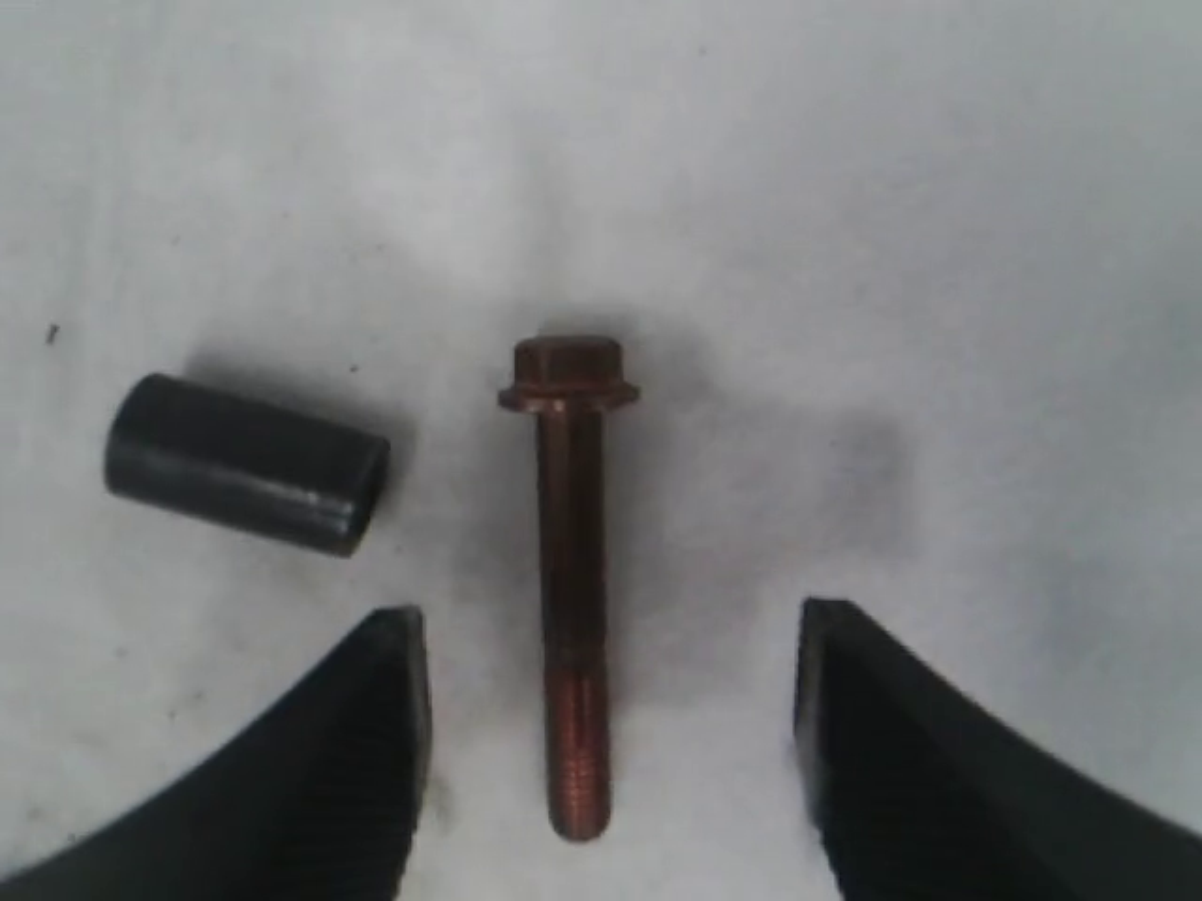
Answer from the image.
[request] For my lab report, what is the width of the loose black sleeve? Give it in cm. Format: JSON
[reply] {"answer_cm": 2}
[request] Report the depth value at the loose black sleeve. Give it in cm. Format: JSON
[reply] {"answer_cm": 13}
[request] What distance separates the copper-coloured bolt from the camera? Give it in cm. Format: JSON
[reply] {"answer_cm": 13}
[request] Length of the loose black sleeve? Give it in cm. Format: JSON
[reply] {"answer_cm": 4}
